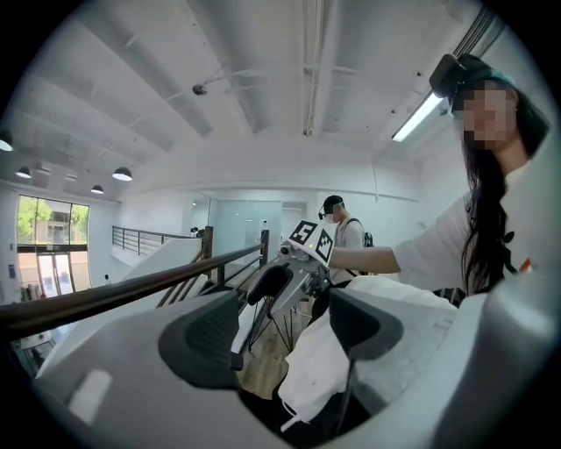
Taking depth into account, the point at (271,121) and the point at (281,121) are 0.2 metres apart.
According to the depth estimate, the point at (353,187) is 2.5 metres from the camera.
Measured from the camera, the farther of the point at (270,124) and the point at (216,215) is the point at (216,215).
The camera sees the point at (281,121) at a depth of 2.4 metres.
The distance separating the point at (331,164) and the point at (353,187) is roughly 0.7 metres.
